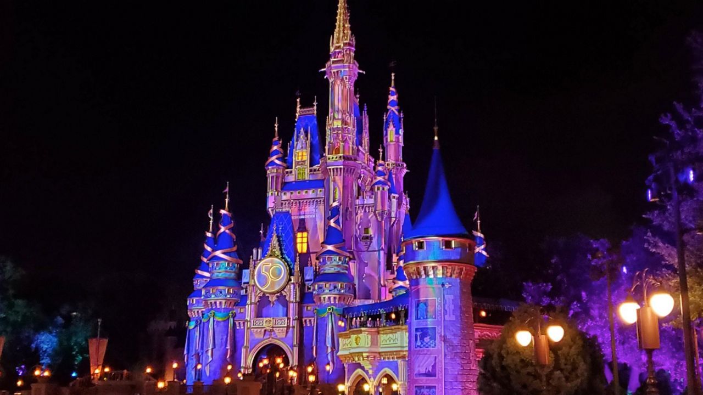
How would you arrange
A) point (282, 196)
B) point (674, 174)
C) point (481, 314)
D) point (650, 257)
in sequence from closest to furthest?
point (674, 174)
point (650, 257)
point (481, 314)
point (282, 196)

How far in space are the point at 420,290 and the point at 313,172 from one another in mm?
27762

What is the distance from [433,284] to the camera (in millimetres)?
35688

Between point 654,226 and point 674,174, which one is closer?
point 674,174

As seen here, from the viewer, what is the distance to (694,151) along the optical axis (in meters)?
24.9

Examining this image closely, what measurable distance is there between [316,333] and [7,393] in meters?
22.9

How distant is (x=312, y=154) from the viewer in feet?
206

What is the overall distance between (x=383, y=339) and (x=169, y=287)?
36.6m

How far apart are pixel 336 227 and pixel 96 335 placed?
22996 mm

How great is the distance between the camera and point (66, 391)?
3169 cm

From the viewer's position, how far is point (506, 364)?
89.0 feet

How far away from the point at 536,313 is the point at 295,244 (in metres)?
39.1

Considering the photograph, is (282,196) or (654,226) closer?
(654,226)

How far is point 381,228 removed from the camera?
190 feet

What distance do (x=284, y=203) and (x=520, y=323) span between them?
3727cm

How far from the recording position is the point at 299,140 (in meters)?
63.6

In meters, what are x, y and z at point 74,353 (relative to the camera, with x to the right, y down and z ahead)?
(-22.97, 12.98, 60.97)

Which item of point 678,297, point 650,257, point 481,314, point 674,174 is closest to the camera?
point 674,174

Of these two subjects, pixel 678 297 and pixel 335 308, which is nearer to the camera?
pixel 678 297

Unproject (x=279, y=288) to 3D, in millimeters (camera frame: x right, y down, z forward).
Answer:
(-5343, 6817, 54719)

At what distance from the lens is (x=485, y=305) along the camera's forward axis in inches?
1640

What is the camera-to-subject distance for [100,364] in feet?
129

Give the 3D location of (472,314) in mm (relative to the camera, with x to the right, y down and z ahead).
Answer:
(6043, 5851, 36625)
